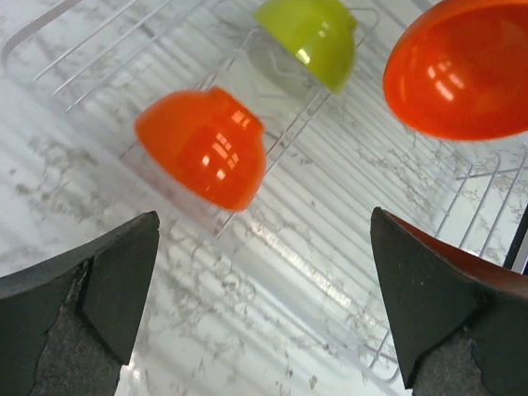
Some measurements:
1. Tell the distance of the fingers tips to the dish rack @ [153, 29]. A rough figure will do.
approximately 12 inches
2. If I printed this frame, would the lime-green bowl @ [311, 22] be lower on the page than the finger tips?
no
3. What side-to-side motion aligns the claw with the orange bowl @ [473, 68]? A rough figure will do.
6 inches to the right
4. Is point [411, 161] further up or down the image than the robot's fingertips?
up
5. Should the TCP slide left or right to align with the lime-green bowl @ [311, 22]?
right
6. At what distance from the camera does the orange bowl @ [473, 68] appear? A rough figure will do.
approximately 10 inches
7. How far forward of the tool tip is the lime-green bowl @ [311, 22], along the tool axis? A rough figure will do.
approximately 8 inches
